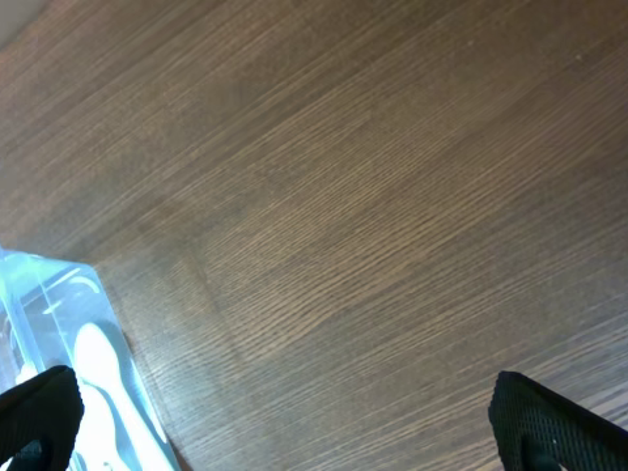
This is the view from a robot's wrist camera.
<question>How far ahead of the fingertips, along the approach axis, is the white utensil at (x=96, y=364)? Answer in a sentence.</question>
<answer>For the fingertips to be even with the white utensil at (x=96, y=364), the arm must advance 0.182 metres.</answer>
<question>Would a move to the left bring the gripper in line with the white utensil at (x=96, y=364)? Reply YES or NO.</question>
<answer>YES</answer>
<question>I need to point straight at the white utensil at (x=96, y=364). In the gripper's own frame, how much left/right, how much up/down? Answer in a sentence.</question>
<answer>It's 0.147 metres to the left and 0.156 metres down in the gripper's frame.</answer>
